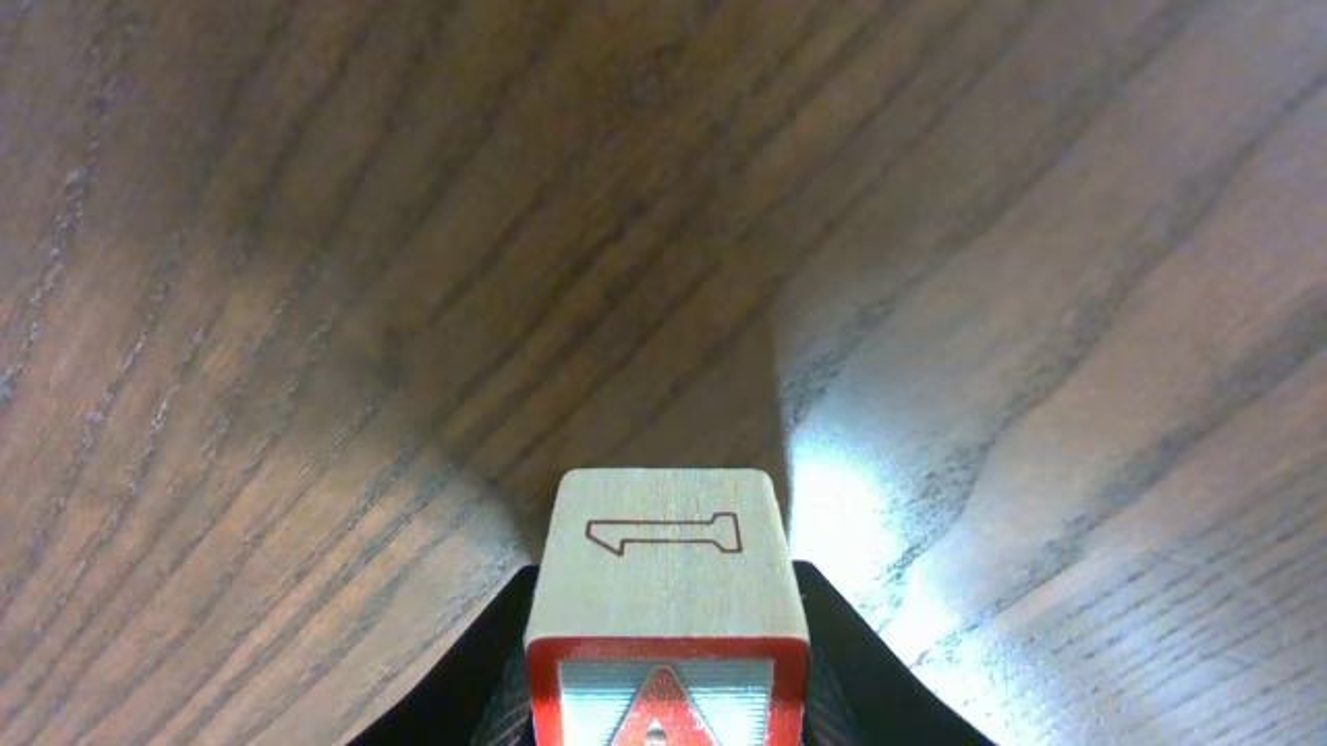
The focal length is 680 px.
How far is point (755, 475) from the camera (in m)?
0.092
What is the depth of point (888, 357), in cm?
8.8
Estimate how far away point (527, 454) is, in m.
0.095
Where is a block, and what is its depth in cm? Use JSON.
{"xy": [666, 633], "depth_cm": 6.7}
